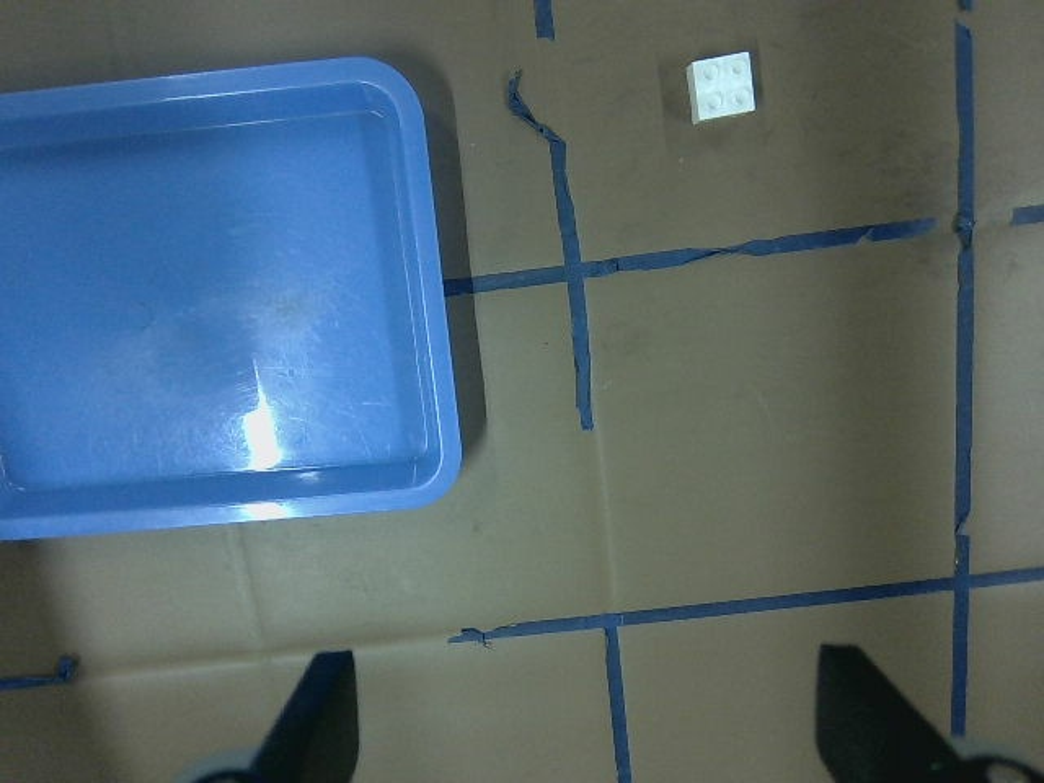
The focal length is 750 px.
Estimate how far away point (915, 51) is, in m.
0.44
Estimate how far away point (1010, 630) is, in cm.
52.1
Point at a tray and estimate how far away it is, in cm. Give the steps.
Pixel: (225, 351)
Edges: (197, 73), (232, 520)
Span in pixels = √((232 - 197)² + (520 - 73)²) = 448 px
Actual span ≈ 26.4 cm
Depth = focal length × actual span / span in pixels = 750 × 26.4 / 448 = 44.2 cm
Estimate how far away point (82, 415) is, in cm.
49.2
